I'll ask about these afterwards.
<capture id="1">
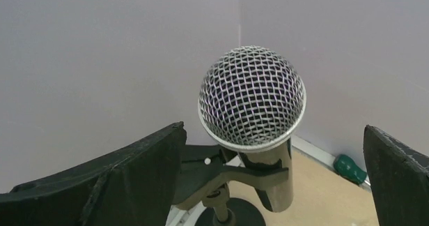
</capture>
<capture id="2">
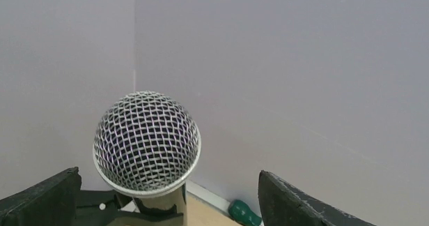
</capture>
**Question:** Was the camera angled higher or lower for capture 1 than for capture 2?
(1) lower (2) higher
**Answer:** 1

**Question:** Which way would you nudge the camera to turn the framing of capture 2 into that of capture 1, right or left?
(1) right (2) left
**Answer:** 2

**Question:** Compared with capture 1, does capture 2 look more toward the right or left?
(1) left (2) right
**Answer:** 2

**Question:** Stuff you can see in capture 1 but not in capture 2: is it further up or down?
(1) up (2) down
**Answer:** 2

